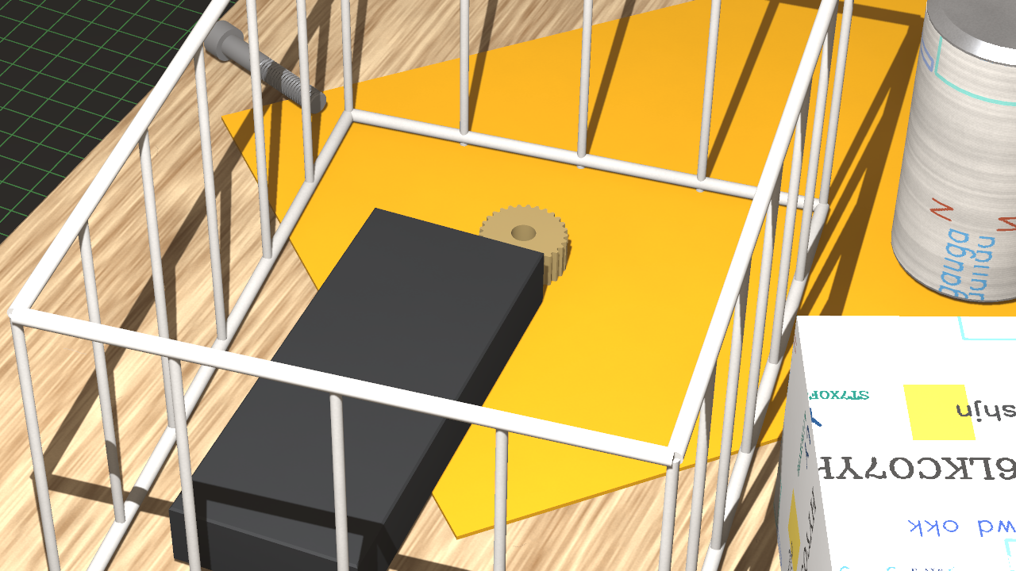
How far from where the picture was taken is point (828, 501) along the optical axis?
775 millimetres

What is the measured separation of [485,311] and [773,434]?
11.6 cm

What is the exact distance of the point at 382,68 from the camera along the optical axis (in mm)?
1093

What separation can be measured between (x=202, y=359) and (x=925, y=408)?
23.4cm

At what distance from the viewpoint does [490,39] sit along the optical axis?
1.110 m

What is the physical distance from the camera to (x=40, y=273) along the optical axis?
2.503 feet

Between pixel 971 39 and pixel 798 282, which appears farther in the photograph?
pixel 798 282

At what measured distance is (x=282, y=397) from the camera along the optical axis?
899 mm

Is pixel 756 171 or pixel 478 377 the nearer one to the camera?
pixel 478 377

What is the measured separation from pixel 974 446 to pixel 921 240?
0.628ft

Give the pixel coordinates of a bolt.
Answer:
(271, 72)

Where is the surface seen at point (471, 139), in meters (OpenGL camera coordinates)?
(-0.015, 0.061, -1.046)

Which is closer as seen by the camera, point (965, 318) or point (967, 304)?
point (965, 318)

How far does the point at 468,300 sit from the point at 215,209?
102 millimetres

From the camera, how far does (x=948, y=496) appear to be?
0.777 m

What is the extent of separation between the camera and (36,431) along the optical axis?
30.85 inches

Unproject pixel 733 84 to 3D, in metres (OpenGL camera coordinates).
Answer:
(0.097, 0.087, -1.085)

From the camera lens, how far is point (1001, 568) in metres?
0.756
